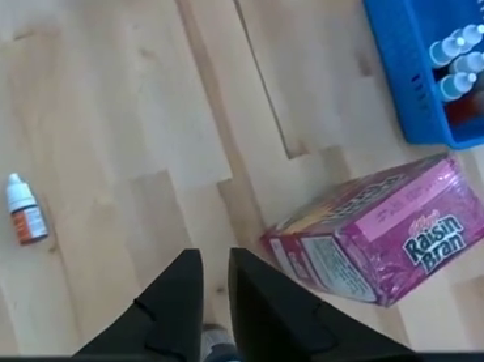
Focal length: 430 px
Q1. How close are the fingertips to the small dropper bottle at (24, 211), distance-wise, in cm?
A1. 20.5 cm

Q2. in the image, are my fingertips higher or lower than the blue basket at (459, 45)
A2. Lower

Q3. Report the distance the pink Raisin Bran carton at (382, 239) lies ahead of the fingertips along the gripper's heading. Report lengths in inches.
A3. 2.9 in

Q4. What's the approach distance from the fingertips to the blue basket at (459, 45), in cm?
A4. 21.0 cm

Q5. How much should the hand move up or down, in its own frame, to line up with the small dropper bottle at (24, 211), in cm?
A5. 4.9 cm down

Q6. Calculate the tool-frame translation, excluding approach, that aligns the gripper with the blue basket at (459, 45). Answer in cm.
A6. 17.7 cm to the right / 5.4 cm up

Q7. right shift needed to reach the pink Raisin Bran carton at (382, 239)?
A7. Yes

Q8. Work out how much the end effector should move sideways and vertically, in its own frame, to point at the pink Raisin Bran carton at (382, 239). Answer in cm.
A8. 7.7 cm to the right / 2.6 cm down

